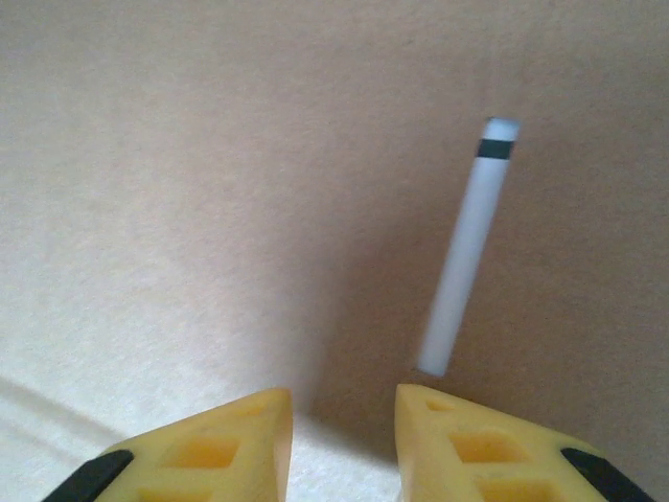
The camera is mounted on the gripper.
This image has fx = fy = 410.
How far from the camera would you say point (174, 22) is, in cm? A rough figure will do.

In camera coordinates, point (174, 22) has a depth of 11 cm.

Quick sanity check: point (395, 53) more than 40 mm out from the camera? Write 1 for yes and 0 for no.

1

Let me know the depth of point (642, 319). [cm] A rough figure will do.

Point (642, 319) has a depth from the camera of 8 cm.

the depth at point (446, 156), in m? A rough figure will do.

Along the camera's viewing axis, point (446, 156) is 0.09 m out.

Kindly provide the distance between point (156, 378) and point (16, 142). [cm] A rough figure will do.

The estimated distance from point (16, 142) to point (156, 378) is 8 cm.

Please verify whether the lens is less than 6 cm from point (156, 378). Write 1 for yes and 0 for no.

0

